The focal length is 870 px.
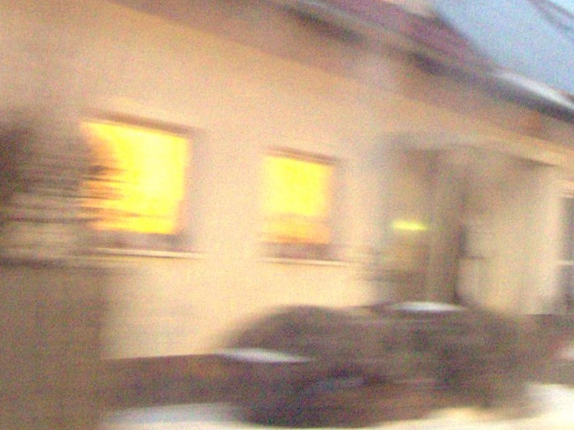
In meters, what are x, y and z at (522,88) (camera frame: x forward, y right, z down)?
(12.14, 3.30, -1.69)

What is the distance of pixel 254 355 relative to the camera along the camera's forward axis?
22.0 feet

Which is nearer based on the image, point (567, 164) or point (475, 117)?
point (475, 117)

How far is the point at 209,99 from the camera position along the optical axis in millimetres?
8843

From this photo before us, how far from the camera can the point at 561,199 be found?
15773mm

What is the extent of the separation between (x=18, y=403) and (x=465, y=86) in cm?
879

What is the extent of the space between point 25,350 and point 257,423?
6.81 ft

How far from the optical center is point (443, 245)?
12455 millimetres

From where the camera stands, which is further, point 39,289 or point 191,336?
point 191,336

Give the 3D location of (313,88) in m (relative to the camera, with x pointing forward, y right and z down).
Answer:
(10.05, 0.31, -1.38)

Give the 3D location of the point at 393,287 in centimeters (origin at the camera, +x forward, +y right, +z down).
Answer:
(784, 97, 63)

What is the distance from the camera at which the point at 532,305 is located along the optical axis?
1418 cm

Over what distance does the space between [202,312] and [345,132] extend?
115 inches

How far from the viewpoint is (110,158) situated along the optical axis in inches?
228

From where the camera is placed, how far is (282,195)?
399 inches

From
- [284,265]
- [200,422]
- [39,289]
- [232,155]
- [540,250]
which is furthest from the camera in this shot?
[540,250]

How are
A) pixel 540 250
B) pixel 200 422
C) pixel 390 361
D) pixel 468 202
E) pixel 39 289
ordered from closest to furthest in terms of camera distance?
pixel 39 289 → pixel 200 422 → pixel 390 361 → pixel 468 202 → pixel 540 250

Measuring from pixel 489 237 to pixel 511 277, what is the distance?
1.71 meters

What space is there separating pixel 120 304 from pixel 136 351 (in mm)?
2916

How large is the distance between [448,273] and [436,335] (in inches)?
206

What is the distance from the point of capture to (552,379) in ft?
29.3

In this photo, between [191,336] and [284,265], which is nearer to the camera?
[191,336]

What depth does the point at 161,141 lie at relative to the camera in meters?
8.57
